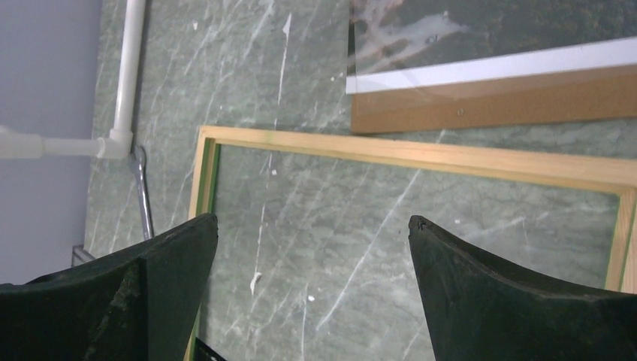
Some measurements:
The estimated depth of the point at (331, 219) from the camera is 13 inches.
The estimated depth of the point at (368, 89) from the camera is 12 inches.
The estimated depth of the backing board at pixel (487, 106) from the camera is 10 inches.
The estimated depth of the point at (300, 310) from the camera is 14 inches.
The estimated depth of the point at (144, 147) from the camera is 21 inches.
